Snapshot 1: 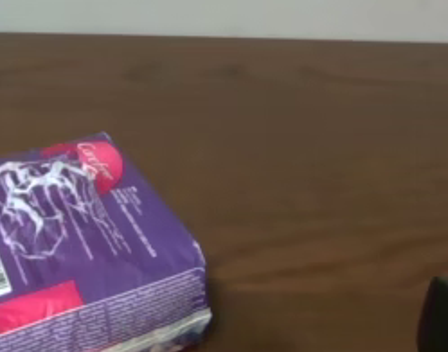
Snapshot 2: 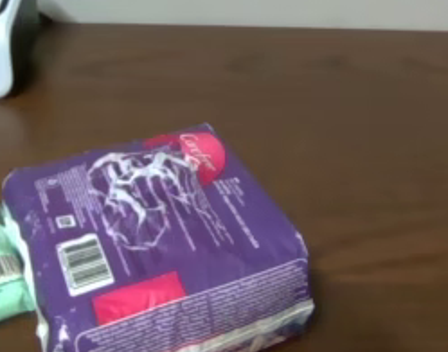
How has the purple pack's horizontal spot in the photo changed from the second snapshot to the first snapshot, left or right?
left
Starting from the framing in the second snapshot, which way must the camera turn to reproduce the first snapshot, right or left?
right
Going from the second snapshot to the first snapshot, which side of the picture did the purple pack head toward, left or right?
left
